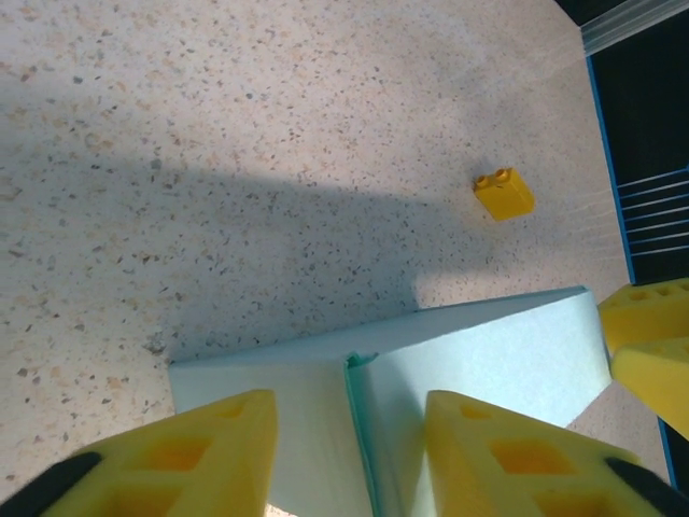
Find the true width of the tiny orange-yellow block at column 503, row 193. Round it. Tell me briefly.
About 3 centimeters.
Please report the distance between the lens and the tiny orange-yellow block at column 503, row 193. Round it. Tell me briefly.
32 centimeters.
